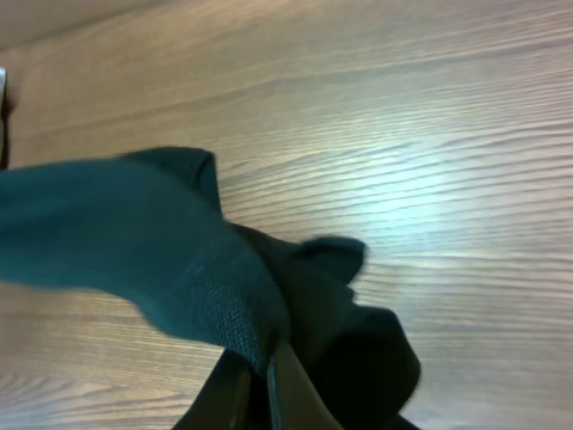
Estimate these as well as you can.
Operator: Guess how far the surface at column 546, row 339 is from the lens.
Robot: 374 millimeters
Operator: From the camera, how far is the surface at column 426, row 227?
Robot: 413 millimeters
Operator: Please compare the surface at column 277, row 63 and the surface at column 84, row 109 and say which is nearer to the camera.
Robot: The surface at column 277, row 63
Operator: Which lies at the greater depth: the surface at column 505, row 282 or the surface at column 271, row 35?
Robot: The surface at column 271, row 35
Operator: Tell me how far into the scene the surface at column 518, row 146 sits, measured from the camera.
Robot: 398 millimeters
